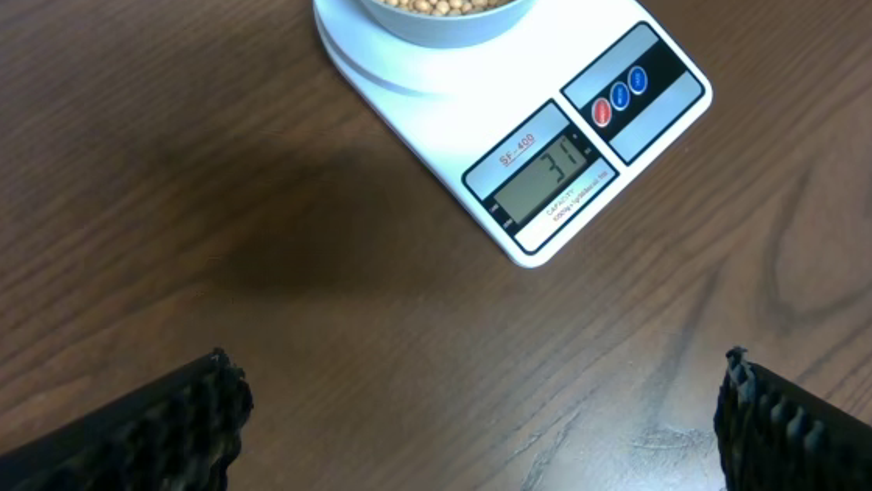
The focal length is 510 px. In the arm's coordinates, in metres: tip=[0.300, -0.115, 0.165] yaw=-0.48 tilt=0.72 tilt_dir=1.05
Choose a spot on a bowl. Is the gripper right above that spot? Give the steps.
Bowl: pixel (446, 21)
Spot straight below the gripper: (472, 360)
Error right in the picture ≈ -0.014 m
Error up in the picture ≈ 0.140 m
Picture right, in the arm's axes = (cos(yaw), sin(yaw)) = (cos(-0.48), sin(-0.48)) = (0.887, -0.462)
Picture up, in the arm's axes = (-sin(yaw), cos(yaw)) = (0.462, 0.887)
Move = error right · picture right + error up · picture up = -0.014 · (0.887, -0.462) + 0.140 · (0.462, 0.887) = (0.052, 0.131) m
New position = tip + move = (0.300, -0.115) + (0.052, 0.131) = (0.352, 0.016) m
Length of the move = √(0.052² + 0.131²) = 0.141 m
Lined up (within 0.02 m)? 0.141 ≥ 0.02, so no
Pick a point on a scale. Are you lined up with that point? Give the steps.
Scale: pixel (514, 133)
Spot straight below the gripper: (472, 360)
Error right in the picture ≈ 0.020 m
Error up in the picture ≈ 0.115 m
Picture right, in the arm's axes = (cos(yaw), sin(yaw)) = (cos(-0.48), sin(-0.48)) = (0.887, -0.462)
Picture up, in the arm's axes = (-sin(yaw), cos(yaw)) = (0.462, 0.887)
Move = error right · picture right + error up · picture up = 0.020 · (0.887, -0.462) + 0.115 · (0.462, 0.887) = (0.071, 0.093) m
New position = tip + move = (0.300, -0.115) + (0.071, 0.093) = (0.371, -0.022) m
Length of the move = √(0.071² + 0.093²) = 0.117 m
Lined up (within 0.02 m)? 0.117 ≥ 0.02, so no
